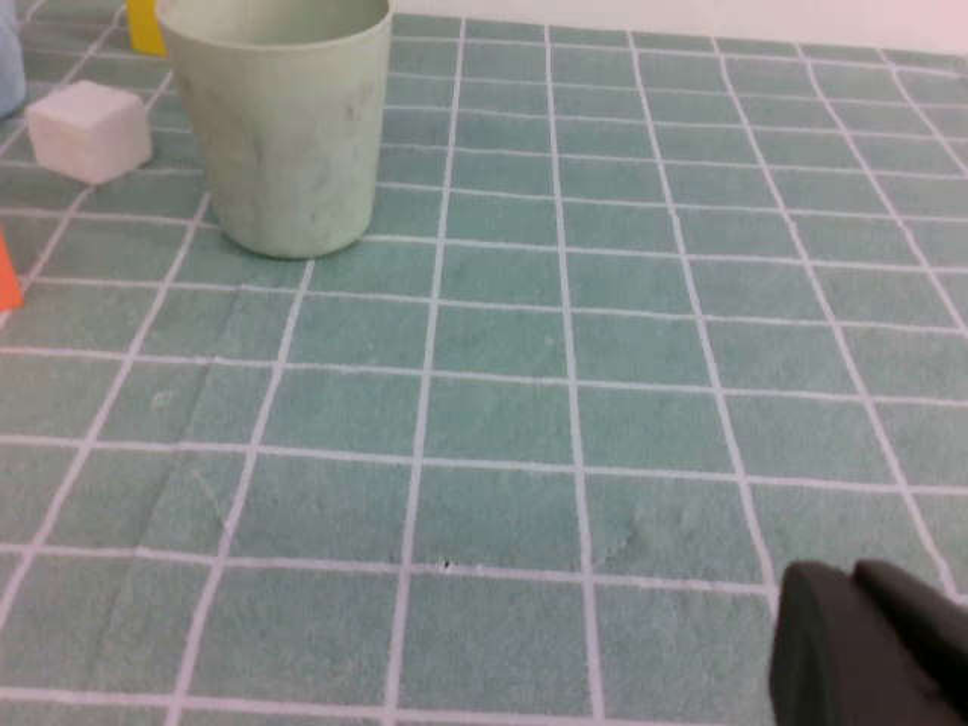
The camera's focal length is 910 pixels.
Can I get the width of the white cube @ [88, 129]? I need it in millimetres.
49 millimeters

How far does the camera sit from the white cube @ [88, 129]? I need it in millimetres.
373 millimeters

